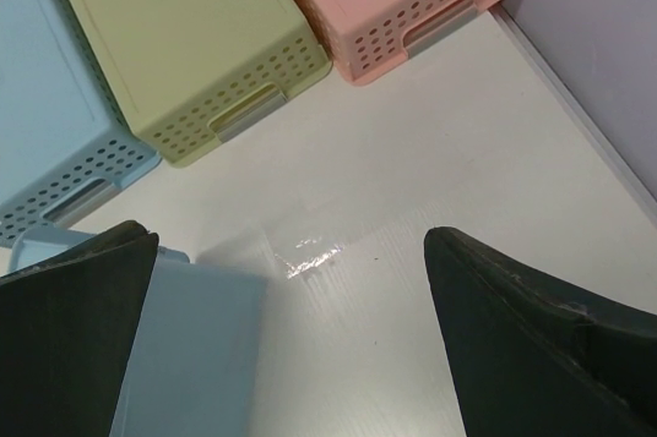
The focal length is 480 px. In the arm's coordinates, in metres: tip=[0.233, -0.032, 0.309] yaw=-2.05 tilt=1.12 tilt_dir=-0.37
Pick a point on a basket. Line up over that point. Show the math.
Basket: at (204, 44)
Where the gripper would land: (368, 273)
Error right in the picture: about -0.139 m
Error up in the picture: about 0.207 m
Picture right, in the arm's axes = (cos(yaw), sin(yaw)) = (cos(-2.05), sin(-2.05)) = (-0.461, -0.887)
Picture up, in the arm's axes = (-sin(yaw), cos(yaw)) = (0.887, -0.461)
Move = error right * picture right + error up * picture up = -0.139 * (-0.461, -0.887) + 0.207 * (0.887, -0.461) = (0.248, 0.028) m
Target = tip + move = (0.233, -0.032) + (0.248, 0.028) = (0.481, -0.004) m
Length of the move = sqrt(0.248^2 + 0.028^2) = 0.250 m
Lined up before the move (within 0.02 m)? 0.250 >= 0.02, so no
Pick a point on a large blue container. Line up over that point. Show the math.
Large blue container: at (32, 142)
Where the gripper would land: (368, 273)
Error right in the picture: about -0.313 m
Error up in the picture: about 0.123 m
Picture right, in the arm's axes = (cos(yaw), sin(yaw)) = (cos(-2.05), sin(-2.05)) = (-0.461, -0.887)
Picture up, in the arm's axes = (-sin(yaw), cos(yaw)) = (0.887, -0.461)
Move = error right * picture right + error up * picture up = -0.313 * (-0.461, -0.887) + 0.123 * (0.887, -0.461) = (0.253, 0.221) m
Target = tip + move = (0.233, -0.032) + (0.253, 0.221) = (0.486, 0.189) m
Length of the move = sqrt(0.253^2 + 0.221^2) = 0.336 m
Lined up before the move (within 0.02 m)? 0.336 >= 0.02, so no
